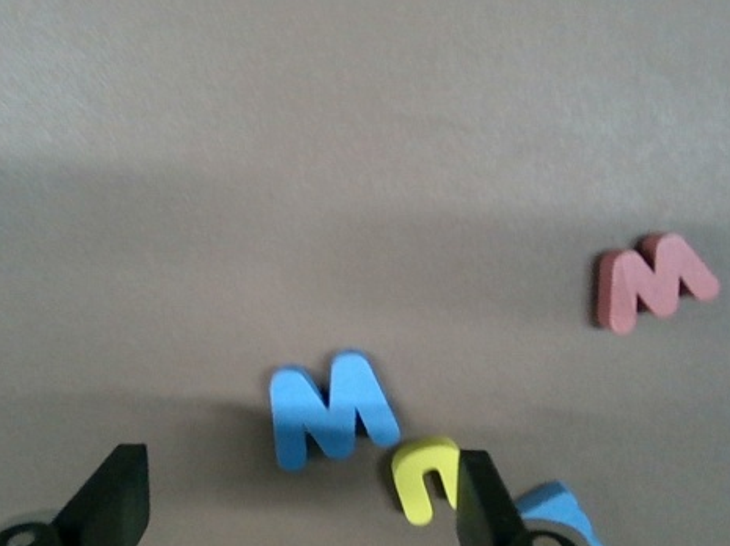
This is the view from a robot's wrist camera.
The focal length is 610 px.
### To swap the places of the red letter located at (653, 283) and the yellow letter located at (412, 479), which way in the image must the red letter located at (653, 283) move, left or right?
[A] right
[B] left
B

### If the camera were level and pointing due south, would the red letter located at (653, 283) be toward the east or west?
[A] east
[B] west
B

